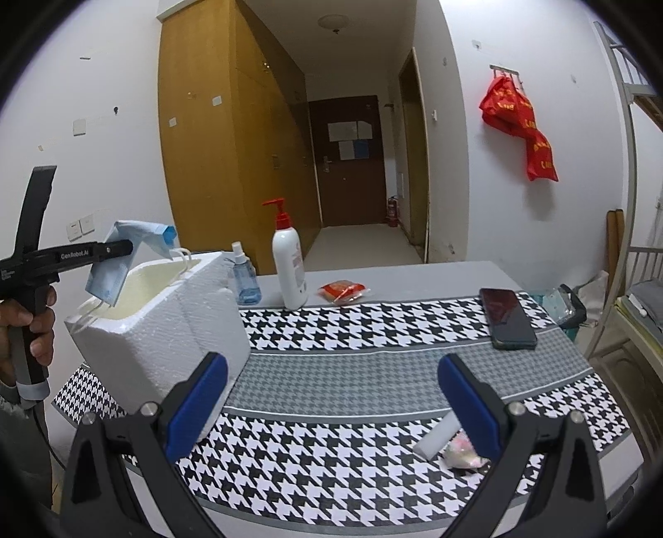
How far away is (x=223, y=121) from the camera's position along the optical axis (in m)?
1.174

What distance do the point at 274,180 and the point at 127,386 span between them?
1.976 m

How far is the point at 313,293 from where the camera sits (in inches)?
20.28

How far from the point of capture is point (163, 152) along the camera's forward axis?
1.268 m

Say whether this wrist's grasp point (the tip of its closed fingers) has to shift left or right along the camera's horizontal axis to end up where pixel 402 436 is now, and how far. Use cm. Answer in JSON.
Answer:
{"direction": "right", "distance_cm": 7.1}

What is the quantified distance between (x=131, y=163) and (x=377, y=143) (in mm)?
3266

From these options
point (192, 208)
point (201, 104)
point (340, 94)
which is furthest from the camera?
point (340, 94)

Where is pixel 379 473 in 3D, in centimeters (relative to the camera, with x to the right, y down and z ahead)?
(4.4, 17.7, 18.3)

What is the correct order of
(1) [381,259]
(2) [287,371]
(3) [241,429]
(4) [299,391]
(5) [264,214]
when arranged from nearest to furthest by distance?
1. (3) [241,429]
2. (4) [299,391]
3. (2) [287,371]
4. (5) [264,214]
5. (1) [381,259]

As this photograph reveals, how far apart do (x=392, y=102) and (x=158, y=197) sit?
3.112 metres

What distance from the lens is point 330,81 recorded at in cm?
294.8

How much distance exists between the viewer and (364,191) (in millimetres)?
3695

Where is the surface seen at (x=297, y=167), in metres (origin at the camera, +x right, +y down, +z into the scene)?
(-0.384, -1.278, 2.629)

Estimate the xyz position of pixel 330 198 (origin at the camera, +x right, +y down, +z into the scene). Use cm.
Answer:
(-1.7, -128.7, 379.7)

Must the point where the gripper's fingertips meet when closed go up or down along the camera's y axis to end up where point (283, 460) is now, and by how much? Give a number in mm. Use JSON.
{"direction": "down", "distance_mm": 142}

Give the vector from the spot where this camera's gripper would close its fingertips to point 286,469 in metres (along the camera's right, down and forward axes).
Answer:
(-0.045, 0.146, 0.066)

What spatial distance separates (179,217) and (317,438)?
1730mm

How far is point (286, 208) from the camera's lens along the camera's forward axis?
2237mm

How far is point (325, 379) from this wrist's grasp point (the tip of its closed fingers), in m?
0.198

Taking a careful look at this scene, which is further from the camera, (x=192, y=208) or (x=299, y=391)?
(x=192, y=208)

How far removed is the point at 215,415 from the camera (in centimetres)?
24.8

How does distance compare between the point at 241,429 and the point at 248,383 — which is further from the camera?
the point at 248,383

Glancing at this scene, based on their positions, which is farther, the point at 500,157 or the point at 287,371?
the point at 500,157

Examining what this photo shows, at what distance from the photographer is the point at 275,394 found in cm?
28.8

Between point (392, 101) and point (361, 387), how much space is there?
3698mm

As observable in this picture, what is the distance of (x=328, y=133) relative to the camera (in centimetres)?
334.6

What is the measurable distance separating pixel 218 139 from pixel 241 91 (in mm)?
383
